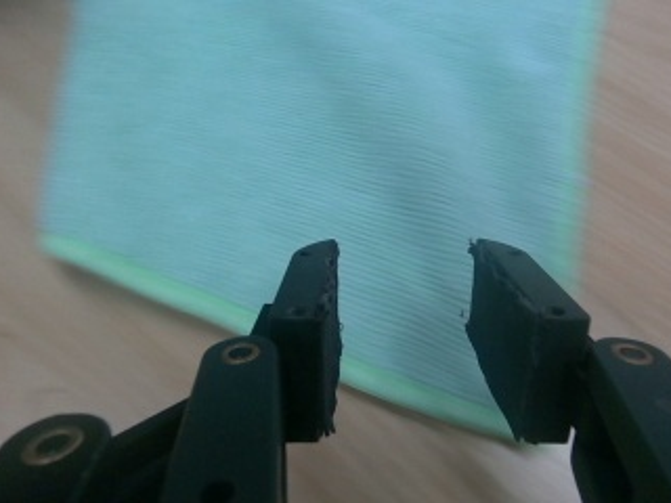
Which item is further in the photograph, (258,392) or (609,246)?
(609,246)

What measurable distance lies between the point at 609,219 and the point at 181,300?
0.141 m

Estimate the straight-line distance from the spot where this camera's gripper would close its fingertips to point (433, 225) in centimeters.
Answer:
4.0

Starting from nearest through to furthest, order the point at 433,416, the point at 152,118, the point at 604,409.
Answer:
1. the point at 604,409
2. the point at 433,416
3. the point at 152,118

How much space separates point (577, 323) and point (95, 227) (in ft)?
0.528

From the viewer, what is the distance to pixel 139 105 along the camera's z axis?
7.59 inches

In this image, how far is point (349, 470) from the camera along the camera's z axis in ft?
0.406

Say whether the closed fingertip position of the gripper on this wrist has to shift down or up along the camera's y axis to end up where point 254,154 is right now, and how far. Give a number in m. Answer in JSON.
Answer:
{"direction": "up", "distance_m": 0.045}

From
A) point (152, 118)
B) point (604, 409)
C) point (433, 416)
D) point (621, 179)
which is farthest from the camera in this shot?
point (152, 118)

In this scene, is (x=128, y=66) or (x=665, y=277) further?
(x=128, y=66)

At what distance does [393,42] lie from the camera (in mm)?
184

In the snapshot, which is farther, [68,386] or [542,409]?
[68,386]

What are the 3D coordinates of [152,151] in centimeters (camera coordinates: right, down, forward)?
(-7.1, -3.9, 18.1)

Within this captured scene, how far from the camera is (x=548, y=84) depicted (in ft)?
0.548

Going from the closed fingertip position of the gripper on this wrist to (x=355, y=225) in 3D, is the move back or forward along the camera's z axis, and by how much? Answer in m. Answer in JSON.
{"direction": "forward", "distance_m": 0.041}

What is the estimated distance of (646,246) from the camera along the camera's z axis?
0.136m

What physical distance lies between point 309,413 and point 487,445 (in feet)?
0.226

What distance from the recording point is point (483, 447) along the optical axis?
0.396 feet

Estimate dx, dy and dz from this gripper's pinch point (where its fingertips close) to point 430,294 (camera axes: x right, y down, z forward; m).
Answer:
(0.012, 0.004, 0.020)

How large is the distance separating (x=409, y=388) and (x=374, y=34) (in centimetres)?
14.2

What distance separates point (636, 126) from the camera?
0.155 metres

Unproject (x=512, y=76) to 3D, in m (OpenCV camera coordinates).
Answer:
(0.068, -0.067, 0.170)

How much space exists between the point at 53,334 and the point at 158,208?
5.3 centimetres

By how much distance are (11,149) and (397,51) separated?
16.1 centimetres

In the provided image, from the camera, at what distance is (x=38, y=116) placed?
199mm

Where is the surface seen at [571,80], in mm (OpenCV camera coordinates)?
(90, -65, 167)

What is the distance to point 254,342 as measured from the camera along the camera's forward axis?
73 mm
